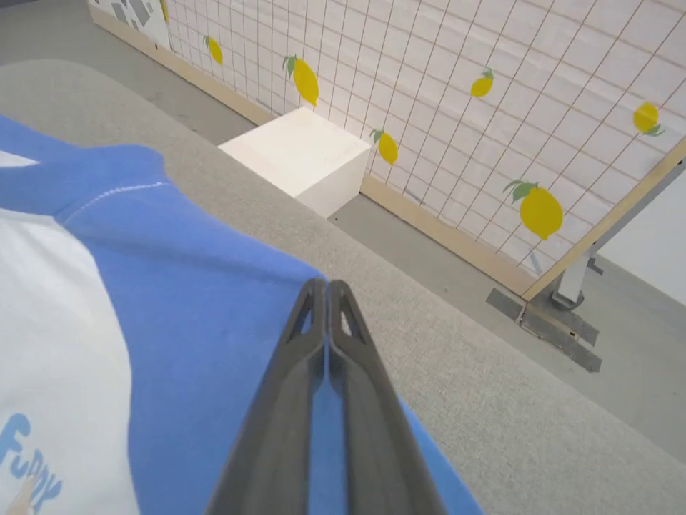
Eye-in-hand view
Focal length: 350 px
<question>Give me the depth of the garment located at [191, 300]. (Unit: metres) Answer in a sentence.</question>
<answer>The camera is 0.178 m from the garment located at [191, 300].</answer>
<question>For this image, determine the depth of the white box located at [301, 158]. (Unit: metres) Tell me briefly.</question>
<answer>About 0.743 m from the camera.</answer>
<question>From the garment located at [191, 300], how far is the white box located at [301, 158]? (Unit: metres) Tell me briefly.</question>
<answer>About 0.611 m.</answer>
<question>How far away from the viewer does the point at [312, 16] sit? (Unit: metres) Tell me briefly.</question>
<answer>0.721 m.</answer>
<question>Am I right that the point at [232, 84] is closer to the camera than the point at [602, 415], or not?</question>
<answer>no</answer>
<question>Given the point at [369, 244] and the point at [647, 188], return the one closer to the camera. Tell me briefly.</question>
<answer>The point at [647, 188], I think.</answer>
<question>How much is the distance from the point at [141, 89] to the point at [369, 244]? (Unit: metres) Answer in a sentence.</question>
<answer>My estimate is 0.883 m.</answer>
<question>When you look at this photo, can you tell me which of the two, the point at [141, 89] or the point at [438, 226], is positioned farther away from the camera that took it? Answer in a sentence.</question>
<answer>The farther one is the point at [141, 89].</answer>
